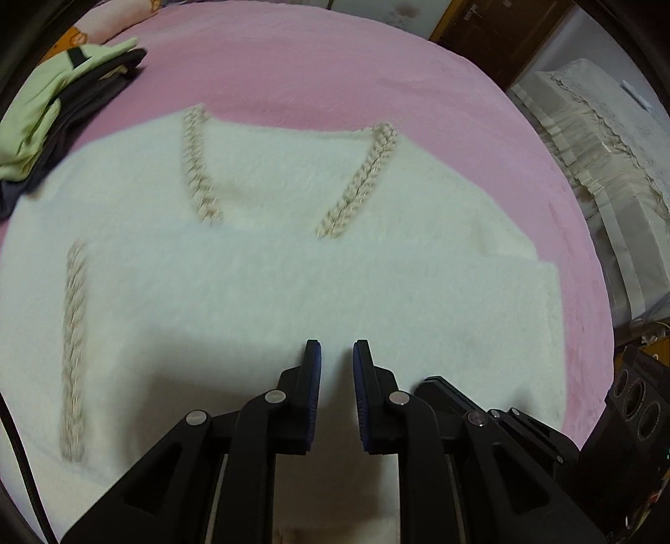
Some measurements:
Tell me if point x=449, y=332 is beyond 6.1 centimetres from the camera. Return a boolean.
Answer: True
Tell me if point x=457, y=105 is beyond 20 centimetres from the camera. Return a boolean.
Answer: True
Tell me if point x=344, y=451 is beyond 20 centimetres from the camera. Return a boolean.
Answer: False
